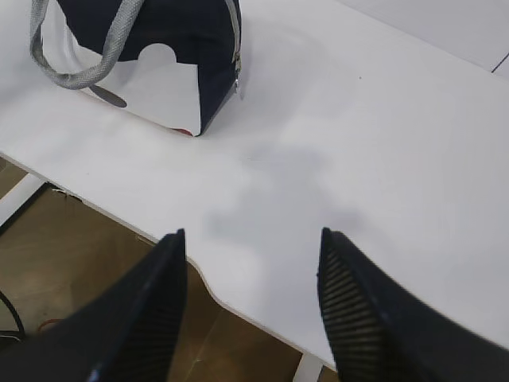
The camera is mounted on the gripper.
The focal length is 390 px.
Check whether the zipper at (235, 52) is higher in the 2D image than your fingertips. Yes
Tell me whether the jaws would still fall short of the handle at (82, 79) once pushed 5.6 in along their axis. Yes
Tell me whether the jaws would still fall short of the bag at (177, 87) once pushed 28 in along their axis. No
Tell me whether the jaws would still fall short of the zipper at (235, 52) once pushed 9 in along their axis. Yes
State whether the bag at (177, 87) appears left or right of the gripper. Left
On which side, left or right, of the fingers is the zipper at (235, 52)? Left
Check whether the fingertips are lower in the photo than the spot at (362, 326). No
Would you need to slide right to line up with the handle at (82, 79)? No
